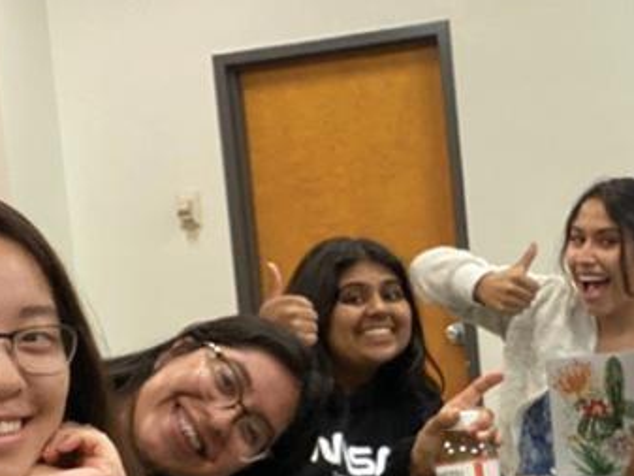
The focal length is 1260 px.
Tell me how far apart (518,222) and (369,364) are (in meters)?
0.17

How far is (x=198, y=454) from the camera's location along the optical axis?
971mm

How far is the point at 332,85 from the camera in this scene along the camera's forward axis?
0.86 m

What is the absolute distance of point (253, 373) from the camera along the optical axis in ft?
3.08

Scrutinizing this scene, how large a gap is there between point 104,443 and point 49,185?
0.19 m

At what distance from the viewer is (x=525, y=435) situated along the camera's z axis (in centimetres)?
84

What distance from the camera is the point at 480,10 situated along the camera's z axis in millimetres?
817

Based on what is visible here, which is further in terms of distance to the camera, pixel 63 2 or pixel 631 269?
pixel 63 2

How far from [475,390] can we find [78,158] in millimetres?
327

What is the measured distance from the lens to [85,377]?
907 mm

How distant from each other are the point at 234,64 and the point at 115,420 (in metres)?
0.27

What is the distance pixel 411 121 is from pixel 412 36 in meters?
0.06

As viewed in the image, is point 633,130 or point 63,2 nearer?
point 633,130

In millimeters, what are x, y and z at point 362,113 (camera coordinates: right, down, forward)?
(31, -82, 840)

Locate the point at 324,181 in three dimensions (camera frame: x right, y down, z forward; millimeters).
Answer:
(7, -38, 876)

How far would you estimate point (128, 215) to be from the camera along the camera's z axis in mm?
912

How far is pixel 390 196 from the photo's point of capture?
0.85 metres

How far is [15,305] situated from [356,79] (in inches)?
10.9

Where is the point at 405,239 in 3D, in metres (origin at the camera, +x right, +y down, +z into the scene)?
(0.06, 0.00, 0.85)

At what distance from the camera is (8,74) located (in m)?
0.95
